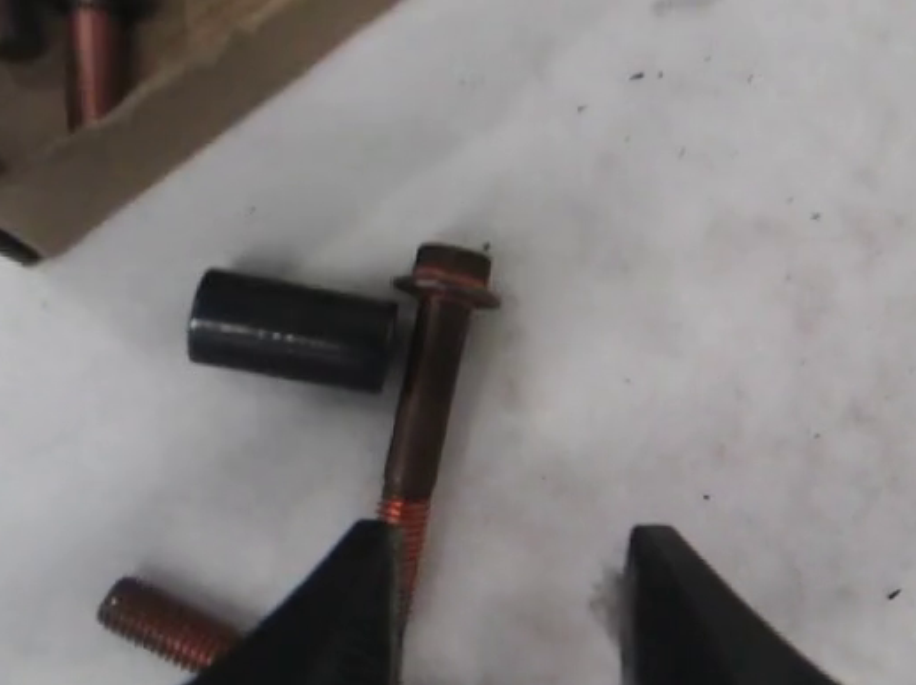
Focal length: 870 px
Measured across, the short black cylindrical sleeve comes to 1.7 cm.
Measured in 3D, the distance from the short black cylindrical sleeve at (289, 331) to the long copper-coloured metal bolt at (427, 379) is 2.6 cm.
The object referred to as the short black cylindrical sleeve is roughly 3.5 cm long.
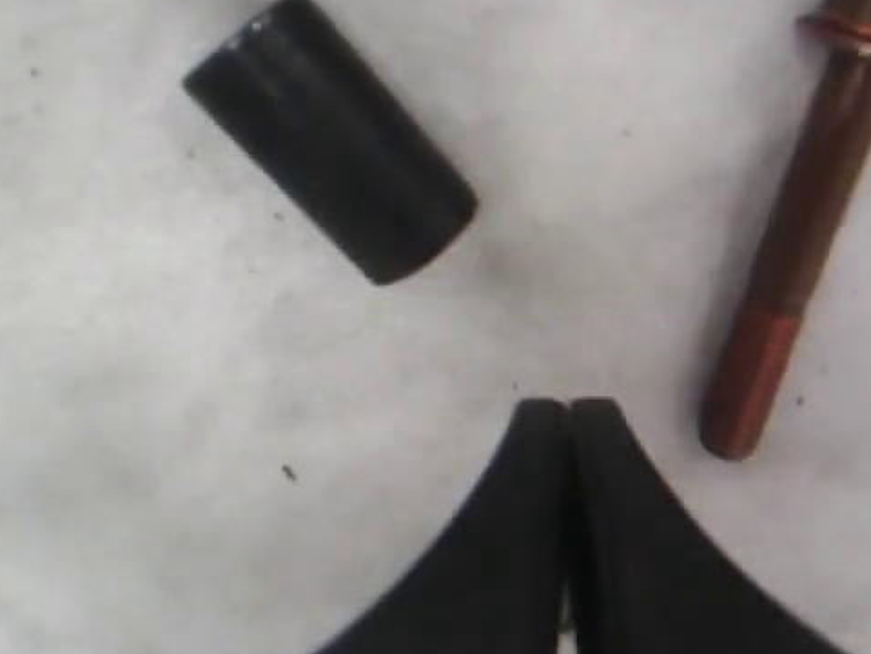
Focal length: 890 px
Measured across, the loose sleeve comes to 1.8 cm.
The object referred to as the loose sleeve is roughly 3.6 cm long.
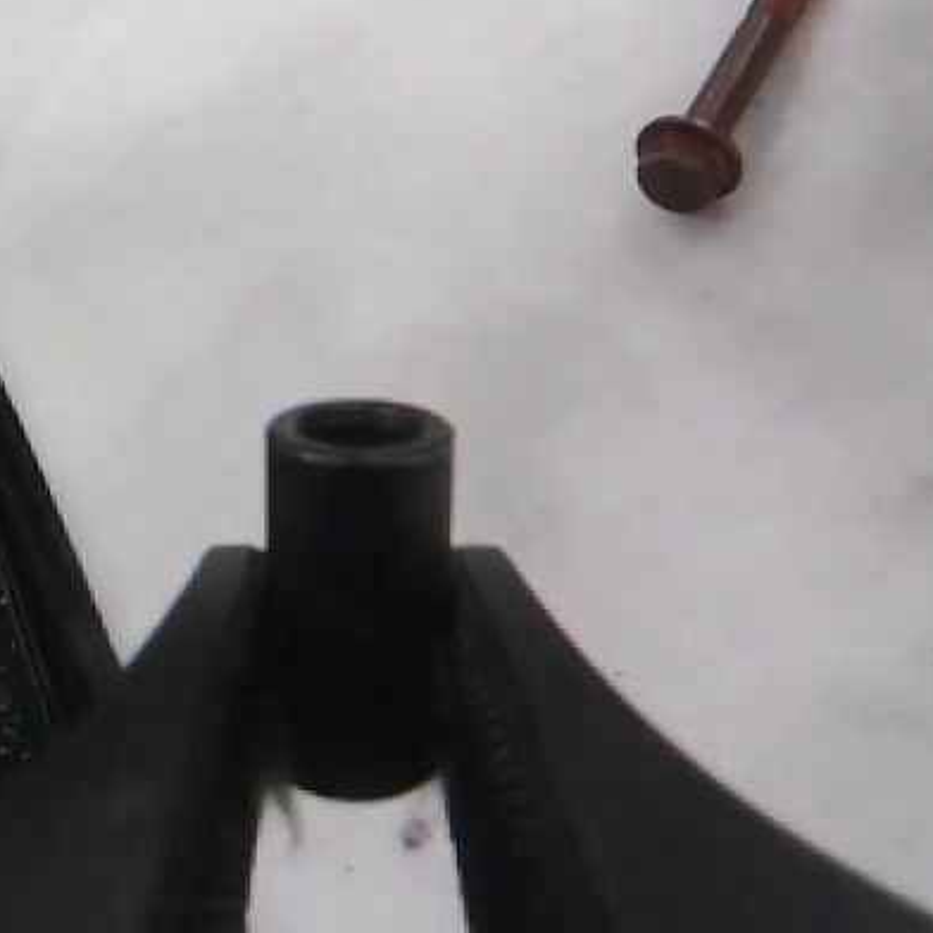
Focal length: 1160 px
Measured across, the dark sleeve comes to 1.7 cm.
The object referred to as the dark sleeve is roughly 3.6 cm long.
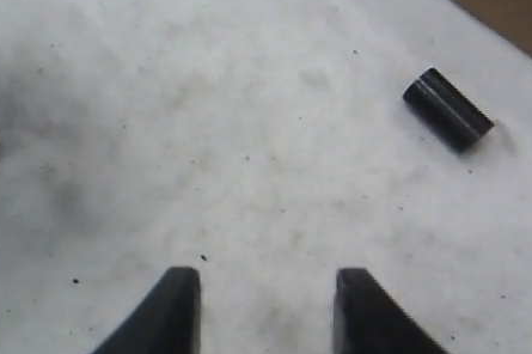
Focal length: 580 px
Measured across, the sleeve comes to 1.8 cm.
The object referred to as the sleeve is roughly 3.4 cm long.
